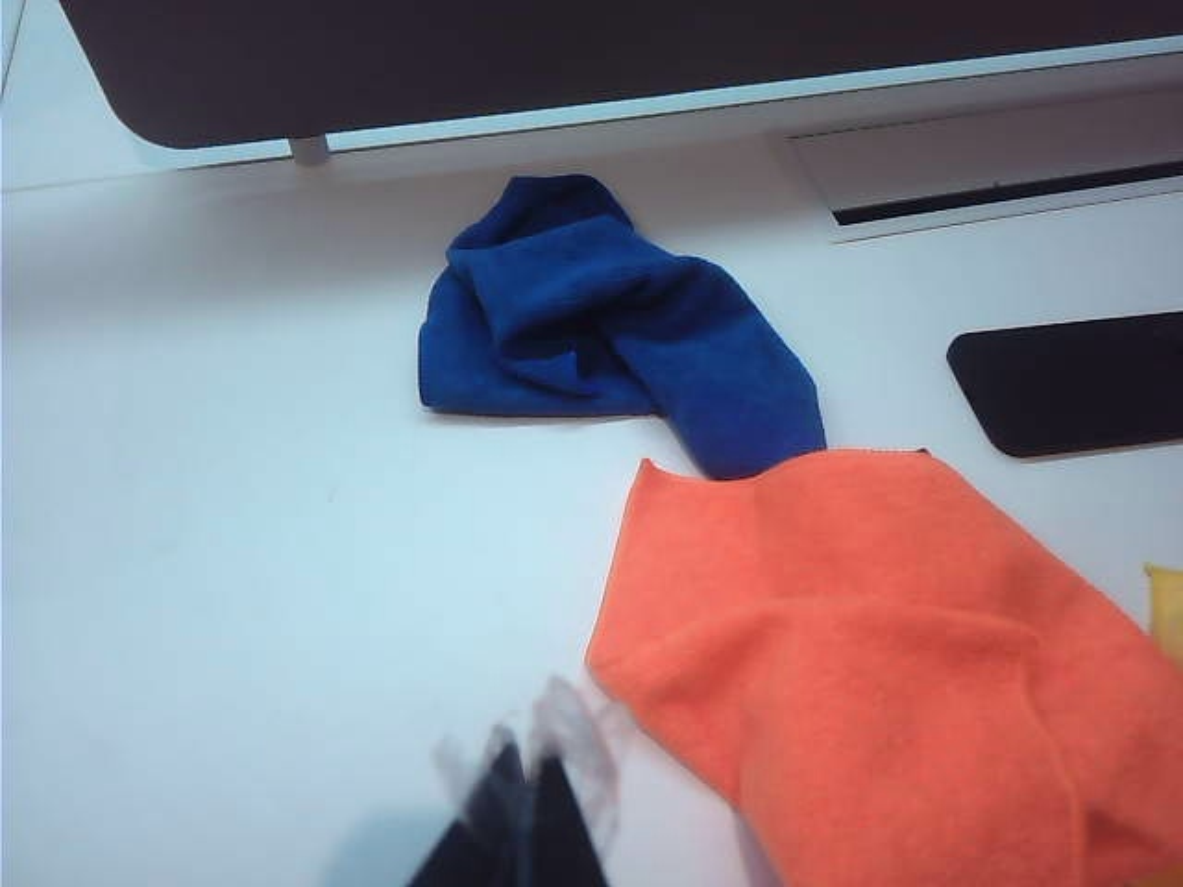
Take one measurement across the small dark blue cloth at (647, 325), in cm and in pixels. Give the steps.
True span ≈ 20.2 cm
Opposite edges: (440, 275), (799, 362)
Span in the image = √((799 − 440)² + (362 − 275)²) = 369 px
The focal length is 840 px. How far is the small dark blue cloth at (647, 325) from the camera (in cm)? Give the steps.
Distance = focal length × true span ÷ span in the image = 840 × 20.2 ÷ 369 = 46.0 cm
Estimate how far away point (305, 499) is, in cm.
40.2
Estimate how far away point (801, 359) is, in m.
0.47
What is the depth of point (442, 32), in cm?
49.7
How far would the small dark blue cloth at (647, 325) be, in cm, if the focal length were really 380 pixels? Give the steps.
Distance = focal length × true span ÷ span in the image = 380 × 20.2 ÷ 369 = 20.8 cm
